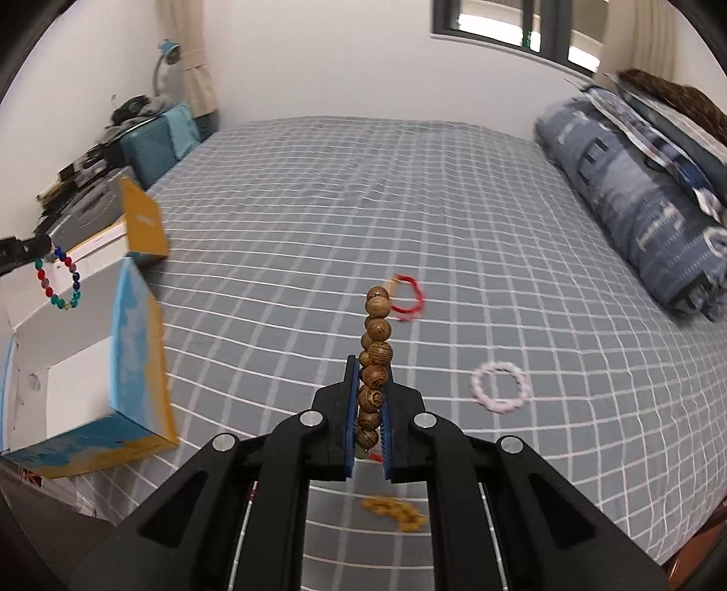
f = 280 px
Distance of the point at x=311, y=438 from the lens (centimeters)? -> Roughly 6.8 centimeters from the viewpoint.
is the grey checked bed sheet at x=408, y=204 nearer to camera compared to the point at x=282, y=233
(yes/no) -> no
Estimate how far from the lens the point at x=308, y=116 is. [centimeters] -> Close to 96.7 centimeters.
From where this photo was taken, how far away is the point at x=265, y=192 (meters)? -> The depth is 0.643 meters.
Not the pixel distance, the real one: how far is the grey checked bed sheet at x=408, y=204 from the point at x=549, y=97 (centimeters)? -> Looks like 86.3 centimeters.
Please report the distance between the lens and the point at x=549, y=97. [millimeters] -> Approximately 724 millimeters.
